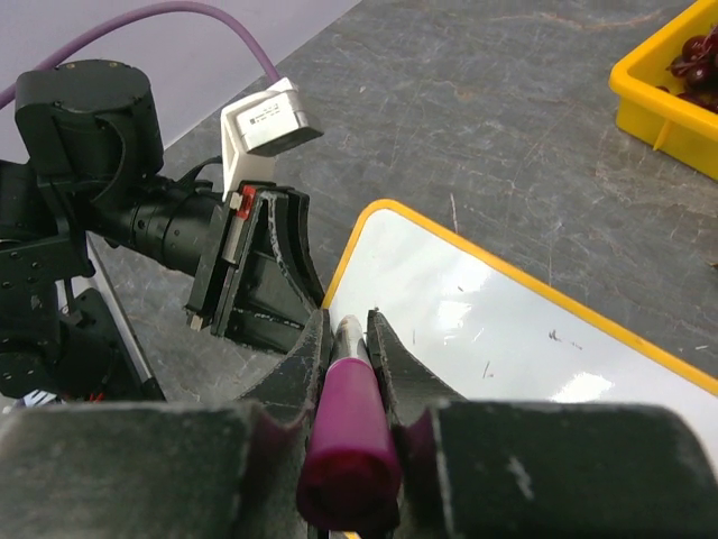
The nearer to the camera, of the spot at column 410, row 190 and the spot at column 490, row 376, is the spot at column 490, row 376.
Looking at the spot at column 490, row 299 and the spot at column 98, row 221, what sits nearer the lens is the spot at column 490, row 299.
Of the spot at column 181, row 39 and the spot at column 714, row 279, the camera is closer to the spot at column 714, row 279.
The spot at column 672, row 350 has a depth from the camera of 12.3 inches.
